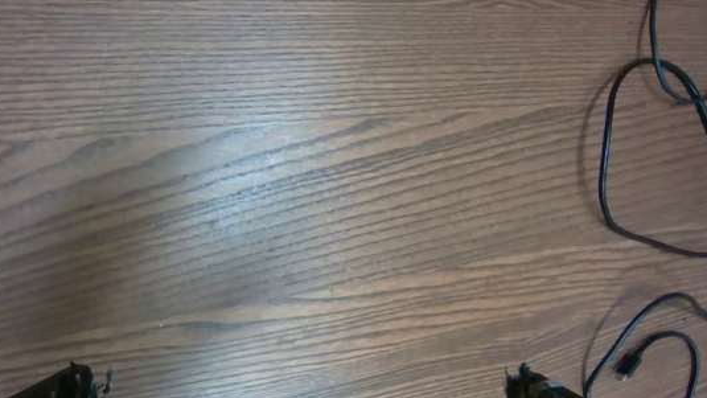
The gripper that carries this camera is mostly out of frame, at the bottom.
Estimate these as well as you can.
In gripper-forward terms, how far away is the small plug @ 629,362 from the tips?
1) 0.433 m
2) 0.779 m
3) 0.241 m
3
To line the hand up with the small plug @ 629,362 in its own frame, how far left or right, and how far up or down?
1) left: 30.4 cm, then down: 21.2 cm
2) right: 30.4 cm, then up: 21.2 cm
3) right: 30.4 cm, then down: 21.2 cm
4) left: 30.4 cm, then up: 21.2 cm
3
